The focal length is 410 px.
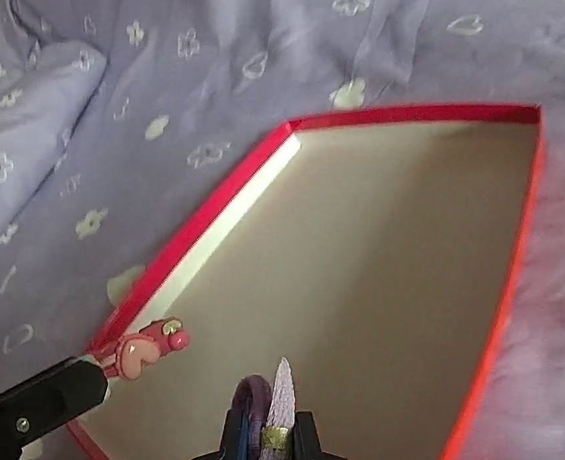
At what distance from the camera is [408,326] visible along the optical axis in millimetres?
173

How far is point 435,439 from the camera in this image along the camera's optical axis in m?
0.126

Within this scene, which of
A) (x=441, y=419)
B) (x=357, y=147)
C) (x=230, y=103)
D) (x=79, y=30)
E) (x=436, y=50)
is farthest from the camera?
(x=79, y=30)

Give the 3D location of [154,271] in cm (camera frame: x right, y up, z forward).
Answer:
(-8.5, -2.5, 26.0)

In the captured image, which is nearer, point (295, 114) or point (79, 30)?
point (295, 114)

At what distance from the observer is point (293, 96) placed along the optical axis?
0.403m

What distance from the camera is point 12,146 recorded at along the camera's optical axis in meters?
0.528

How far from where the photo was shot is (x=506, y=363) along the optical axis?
0.138m

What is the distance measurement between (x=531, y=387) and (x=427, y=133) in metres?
0.192

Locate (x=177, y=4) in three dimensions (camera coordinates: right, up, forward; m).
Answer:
(-0.144, 0.336, 0.517)

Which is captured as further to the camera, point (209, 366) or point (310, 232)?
point (310, 232)

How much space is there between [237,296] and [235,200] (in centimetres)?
9.1

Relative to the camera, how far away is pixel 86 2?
23.01 inches

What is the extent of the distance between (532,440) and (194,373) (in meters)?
0.171

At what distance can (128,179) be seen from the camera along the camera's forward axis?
427 millimetres

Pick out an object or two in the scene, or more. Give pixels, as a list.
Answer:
- purple ring [267,419]

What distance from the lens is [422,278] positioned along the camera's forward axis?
18.9cm

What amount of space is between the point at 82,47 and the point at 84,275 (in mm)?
529
